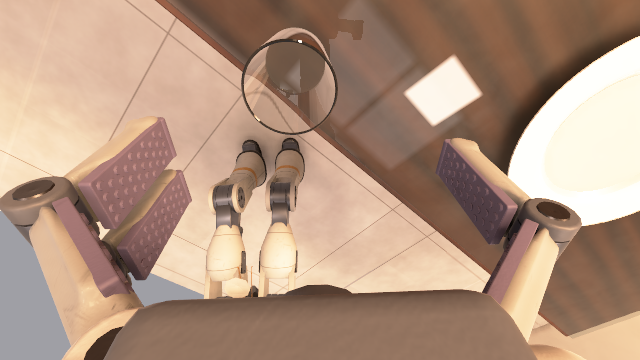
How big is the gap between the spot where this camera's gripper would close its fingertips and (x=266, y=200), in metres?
0.726

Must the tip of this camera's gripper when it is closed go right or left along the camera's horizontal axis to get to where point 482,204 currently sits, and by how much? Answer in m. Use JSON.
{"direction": "right", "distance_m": 0.063}

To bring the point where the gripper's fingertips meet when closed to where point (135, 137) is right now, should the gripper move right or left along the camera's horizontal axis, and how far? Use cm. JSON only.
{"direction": "left", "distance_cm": 6.2}

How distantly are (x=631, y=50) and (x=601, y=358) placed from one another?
101.04 inches

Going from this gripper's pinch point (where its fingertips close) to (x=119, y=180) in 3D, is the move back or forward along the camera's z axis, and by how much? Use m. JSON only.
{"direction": "back", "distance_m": 0.042}

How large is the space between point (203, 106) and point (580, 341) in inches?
110.50

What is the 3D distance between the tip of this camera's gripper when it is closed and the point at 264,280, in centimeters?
72.0

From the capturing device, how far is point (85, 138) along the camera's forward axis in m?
1.180

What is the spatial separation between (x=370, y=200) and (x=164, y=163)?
1333 mm

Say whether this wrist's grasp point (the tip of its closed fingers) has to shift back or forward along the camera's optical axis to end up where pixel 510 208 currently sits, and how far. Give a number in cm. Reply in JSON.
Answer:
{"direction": "back", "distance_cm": 4.2}

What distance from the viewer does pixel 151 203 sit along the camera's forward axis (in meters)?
0.112

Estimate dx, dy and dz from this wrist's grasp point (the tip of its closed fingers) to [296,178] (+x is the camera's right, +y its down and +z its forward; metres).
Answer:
(-0.074, 0.005, 0.810)

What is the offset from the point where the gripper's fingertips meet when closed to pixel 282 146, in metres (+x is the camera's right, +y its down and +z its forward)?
(-0.155, -0.132, 1.068)

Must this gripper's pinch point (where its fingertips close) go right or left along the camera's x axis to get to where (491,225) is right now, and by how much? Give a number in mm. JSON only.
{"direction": "right", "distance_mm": 63}

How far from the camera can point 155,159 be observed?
111mm

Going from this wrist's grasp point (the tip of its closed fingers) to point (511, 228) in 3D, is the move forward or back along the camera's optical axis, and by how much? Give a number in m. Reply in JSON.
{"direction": "back", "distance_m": 0.036}

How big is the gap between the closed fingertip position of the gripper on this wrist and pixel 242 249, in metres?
0.755

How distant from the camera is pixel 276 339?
0.066 feet

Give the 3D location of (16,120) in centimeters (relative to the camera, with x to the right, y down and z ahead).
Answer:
(-120.9, -23.7, 112.9)

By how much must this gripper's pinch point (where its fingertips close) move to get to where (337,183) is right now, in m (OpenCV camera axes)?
(0.087, 0.027, 1.209)
